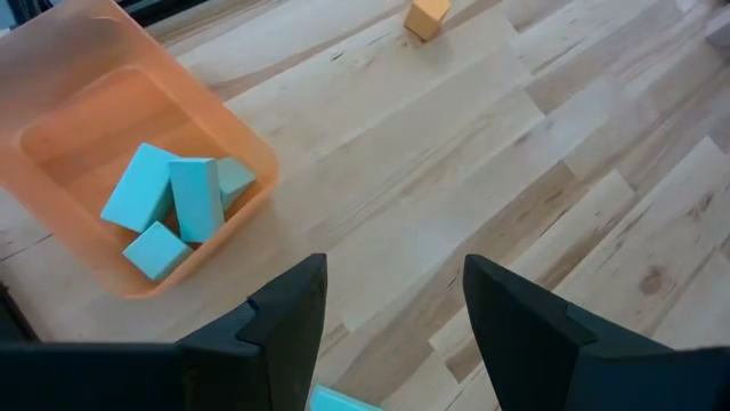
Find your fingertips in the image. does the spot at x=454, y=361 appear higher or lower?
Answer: lower
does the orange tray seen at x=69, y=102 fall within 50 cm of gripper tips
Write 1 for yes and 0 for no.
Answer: 1
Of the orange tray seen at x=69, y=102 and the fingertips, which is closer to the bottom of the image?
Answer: the fingertips
